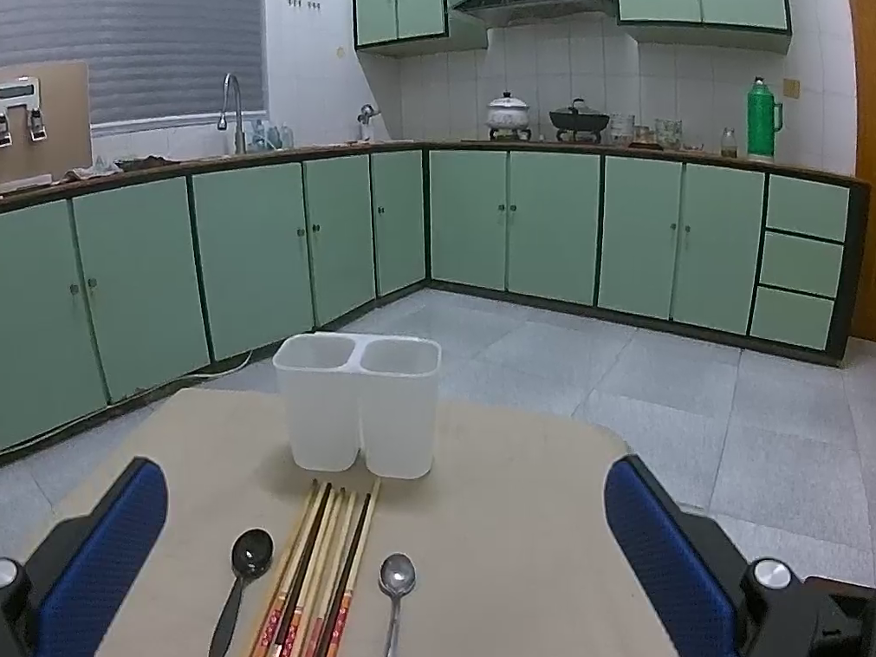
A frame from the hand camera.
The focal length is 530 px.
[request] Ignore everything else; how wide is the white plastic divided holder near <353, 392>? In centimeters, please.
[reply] 14.0 cm.
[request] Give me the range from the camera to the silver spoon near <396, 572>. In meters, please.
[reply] 0.383 m.
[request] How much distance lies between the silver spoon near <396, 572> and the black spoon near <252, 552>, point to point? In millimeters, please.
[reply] 117 mm.
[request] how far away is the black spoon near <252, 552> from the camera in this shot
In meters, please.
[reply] 0.392 m.
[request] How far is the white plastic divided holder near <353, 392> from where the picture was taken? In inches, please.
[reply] 18.5 in.
